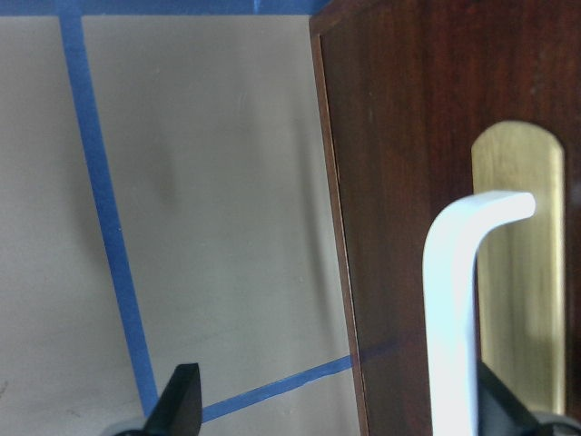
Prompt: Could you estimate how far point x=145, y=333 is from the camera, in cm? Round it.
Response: Approximately 25 cm.

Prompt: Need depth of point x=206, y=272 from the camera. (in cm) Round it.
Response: Approximately 26 cm.

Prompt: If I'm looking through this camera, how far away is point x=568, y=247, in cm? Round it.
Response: Approximately 14 cm.

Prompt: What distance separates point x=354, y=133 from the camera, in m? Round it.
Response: Approximately 0.24 m.

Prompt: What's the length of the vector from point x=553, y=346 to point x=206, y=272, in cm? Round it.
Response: Approximately 19 cm.

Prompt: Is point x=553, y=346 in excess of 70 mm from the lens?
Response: Yes.

